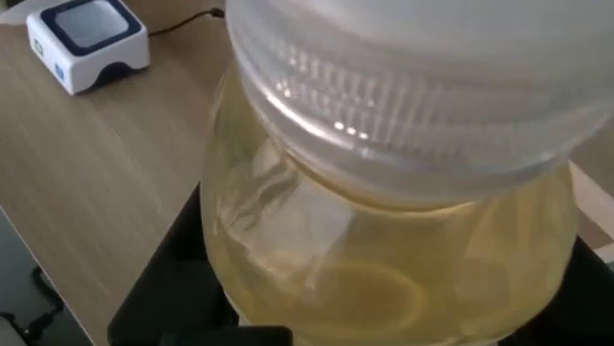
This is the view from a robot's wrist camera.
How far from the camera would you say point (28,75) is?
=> ~48.0 cm.
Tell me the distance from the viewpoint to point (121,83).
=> ~52.2 cm.
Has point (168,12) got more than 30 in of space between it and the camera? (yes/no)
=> No.
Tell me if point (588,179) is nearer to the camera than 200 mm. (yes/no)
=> No.
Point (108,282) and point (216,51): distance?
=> ~37.4 cm.
